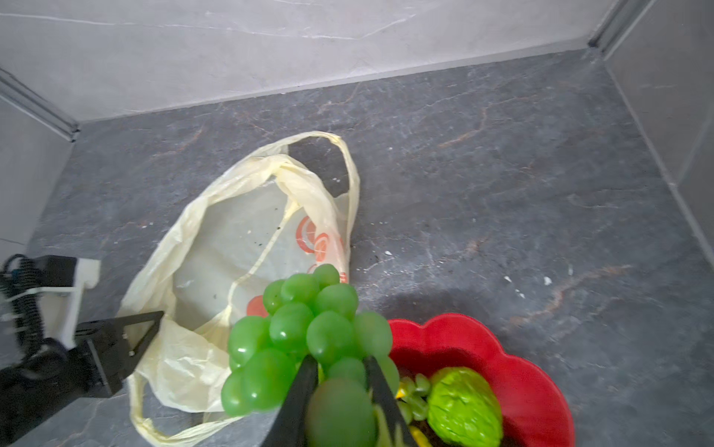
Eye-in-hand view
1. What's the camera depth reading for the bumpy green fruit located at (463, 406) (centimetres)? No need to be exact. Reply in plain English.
I'd estimate 24 cm.
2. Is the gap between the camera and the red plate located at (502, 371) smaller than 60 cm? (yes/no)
Yes.
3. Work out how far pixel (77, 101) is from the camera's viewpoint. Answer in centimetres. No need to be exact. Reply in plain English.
Maybe 58 cm.
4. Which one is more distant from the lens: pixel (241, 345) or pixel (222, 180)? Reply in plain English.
The more distant is pixel (222, 180).
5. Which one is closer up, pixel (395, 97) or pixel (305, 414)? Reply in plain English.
I'd say pixel (305, 414).
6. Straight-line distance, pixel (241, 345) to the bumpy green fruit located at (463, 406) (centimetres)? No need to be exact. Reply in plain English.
Approximately 24 cm.
